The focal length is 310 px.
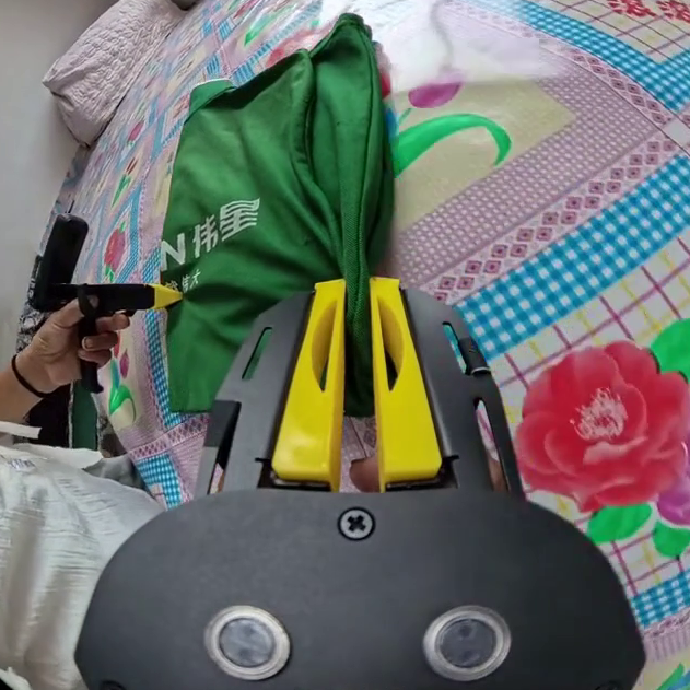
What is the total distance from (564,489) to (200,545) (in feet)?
0.59

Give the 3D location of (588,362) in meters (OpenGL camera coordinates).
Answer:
(0.133, -0.015, -0.137)

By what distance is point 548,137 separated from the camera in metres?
0.14

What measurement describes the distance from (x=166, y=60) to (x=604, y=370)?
5.885 feet

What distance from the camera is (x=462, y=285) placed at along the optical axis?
0.18 m

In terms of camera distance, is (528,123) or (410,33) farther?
(410,33)

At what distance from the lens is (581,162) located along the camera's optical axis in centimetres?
13.5

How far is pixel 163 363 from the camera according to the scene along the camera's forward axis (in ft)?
1.25

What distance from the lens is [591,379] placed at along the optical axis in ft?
0.44

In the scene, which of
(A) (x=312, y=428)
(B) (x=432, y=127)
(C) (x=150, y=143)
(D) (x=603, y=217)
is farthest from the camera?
(C) (x=150, y=143)

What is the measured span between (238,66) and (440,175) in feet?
1.81

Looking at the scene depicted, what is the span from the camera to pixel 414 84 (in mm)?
203

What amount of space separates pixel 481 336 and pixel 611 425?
9.4 cm

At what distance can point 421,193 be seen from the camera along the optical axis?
0.644 feet

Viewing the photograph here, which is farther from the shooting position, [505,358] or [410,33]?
[410,33]

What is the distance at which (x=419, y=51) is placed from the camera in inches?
7.96

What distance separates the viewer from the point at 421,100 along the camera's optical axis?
199 mm

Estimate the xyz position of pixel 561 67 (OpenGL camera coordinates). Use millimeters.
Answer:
(166, 205, -131)

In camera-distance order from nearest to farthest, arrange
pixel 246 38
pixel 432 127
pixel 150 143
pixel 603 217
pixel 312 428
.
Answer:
pixel 312 428 → pixel 603 217 → pixel 432 127 → pixel 246 38 → pixel 150 143

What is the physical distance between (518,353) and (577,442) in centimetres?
6.3

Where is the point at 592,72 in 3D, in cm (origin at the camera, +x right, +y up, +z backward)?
(18.5, 19.3, -11.8)

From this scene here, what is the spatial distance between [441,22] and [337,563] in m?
0.40

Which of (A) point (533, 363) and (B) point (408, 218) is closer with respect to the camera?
(A) point (533, 363)
